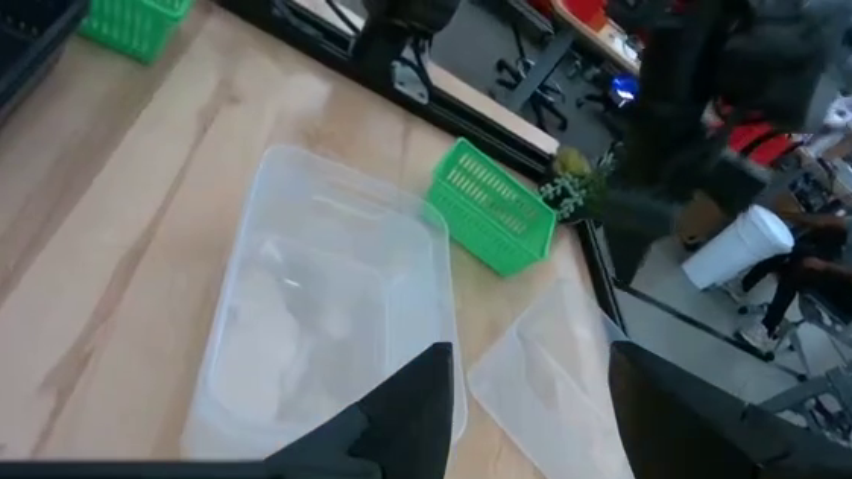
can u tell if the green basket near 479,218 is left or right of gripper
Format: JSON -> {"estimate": "left"}
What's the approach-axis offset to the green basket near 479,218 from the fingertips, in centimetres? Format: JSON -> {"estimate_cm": 40.4}
